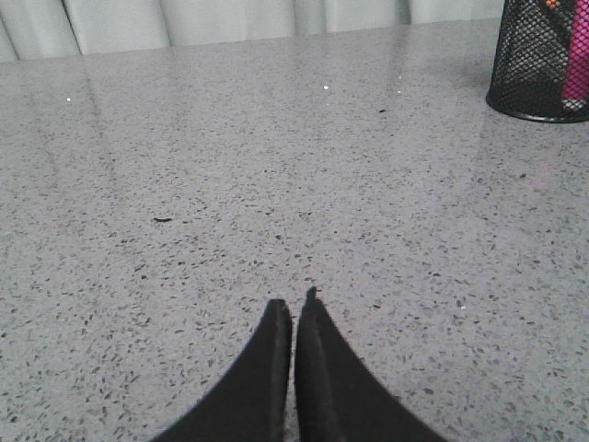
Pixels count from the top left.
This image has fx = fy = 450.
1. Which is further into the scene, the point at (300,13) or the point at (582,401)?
The point at (300,13).
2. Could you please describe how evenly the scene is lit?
The scene is lit fairly evenly and softly, with no harsh shadows on the surface.
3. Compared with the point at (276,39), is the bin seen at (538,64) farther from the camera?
No.
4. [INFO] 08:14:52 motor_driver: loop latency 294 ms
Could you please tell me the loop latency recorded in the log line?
294 ms
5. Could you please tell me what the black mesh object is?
It is a black mesh container, partly cut off by the edge of the photo.
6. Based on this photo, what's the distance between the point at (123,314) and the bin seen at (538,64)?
About 30.7 cm.
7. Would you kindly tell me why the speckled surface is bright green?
The speckled surface is actually grey, not bright green.
